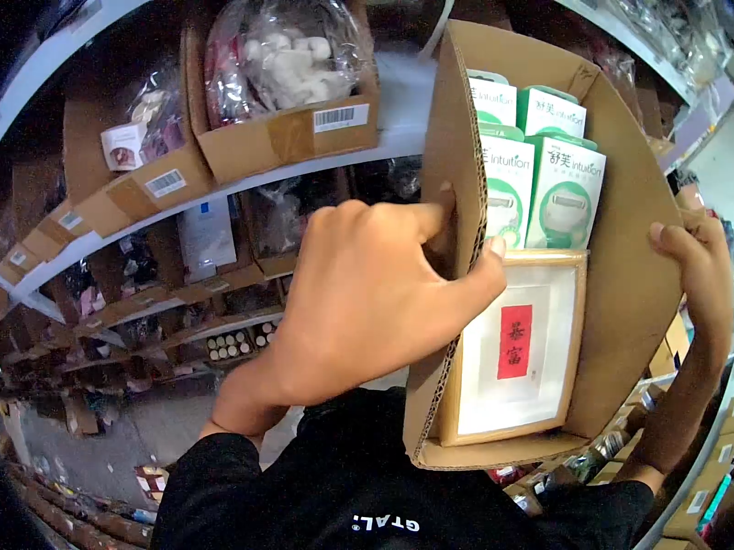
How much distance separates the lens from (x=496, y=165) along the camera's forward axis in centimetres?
21.5

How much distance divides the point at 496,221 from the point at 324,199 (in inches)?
13.90

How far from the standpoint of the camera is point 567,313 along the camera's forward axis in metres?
0.234

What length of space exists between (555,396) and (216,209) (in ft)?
2.229

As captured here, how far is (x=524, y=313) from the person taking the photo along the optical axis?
23.8 cm

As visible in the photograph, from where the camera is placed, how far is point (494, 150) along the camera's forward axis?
0.692 feet

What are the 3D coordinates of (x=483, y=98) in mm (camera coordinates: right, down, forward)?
(117, -186, 235)

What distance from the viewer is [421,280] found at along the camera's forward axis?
0.119 metres

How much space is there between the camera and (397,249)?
0.375 ft

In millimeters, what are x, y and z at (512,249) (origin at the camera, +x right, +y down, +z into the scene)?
(136, -25, 240)

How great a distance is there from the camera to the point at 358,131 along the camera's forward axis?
0.988ft

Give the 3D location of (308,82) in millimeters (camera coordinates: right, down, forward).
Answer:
(-68, -207, 250)

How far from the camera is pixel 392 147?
344 mm

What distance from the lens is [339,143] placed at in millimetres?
312
